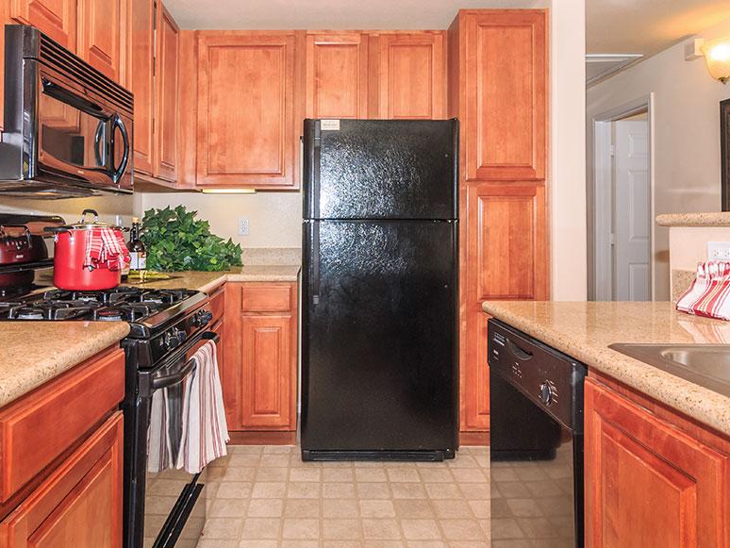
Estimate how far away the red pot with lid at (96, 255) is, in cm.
175.2
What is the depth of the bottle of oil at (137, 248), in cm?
260.7
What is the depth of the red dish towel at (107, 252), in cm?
178.5
